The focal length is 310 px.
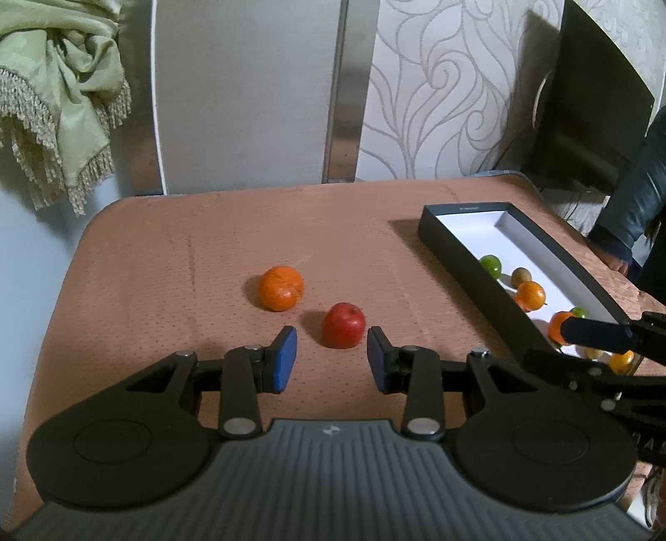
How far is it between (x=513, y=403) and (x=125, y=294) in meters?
0.31

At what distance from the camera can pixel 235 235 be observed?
34.4 centimetres

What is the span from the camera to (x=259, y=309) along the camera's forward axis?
0.862ft

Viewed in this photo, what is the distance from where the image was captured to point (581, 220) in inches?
42.43

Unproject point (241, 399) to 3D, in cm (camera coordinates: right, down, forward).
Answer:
(-2.3, 3.5, 7.1)

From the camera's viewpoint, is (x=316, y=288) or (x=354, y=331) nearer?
(x=354, y=331)

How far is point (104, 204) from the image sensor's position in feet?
1.52

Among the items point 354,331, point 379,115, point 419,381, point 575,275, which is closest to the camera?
point 419,381

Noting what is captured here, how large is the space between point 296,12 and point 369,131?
0.28 m

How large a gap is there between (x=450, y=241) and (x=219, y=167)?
0.37 meters

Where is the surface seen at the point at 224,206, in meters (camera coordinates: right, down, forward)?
(-0.146, -0.074, 0.394)

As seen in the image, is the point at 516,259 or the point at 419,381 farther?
the point at 516,259

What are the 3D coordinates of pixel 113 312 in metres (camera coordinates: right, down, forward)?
(-0.203, 0.047, 0.232)

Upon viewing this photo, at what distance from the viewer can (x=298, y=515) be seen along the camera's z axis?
38mm

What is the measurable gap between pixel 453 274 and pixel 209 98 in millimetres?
416

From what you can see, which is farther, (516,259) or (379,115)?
(379,115)

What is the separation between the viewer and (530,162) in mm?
632

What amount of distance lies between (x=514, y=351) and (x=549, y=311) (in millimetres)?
99

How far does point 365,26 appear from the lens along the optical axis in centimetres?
37.8

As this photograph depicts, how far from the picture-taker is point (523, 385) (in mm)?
71

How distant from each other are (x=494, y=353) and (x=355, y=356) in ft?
0.43

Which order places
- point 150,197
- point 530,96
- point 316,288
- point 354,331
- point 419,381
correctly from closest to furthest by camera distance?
1. point 419,381
2. point 354,331
3. point 316,288
4. point 150,197
5. point 530,96

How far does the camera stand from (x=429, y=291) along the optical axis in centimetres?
30.5
